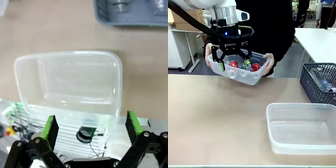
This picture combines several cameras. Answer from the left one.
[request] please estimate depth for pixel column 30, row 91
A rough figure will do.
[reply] Looks like 44 centimetres.
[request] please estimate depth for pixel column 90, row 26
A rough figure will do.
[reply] Looks like 36 centimetres.
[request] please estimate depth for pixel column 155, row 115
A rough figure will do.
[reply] Looks like 38 centimetres.
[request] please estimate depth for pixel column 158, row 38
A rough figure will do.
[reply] Looks like 31 centimetres.
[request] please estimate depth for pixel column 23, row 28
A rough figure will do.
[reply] Looks like 43 centimetres.
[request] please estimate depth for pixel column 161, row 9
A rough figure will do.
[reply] Looks like 27 centimetres.
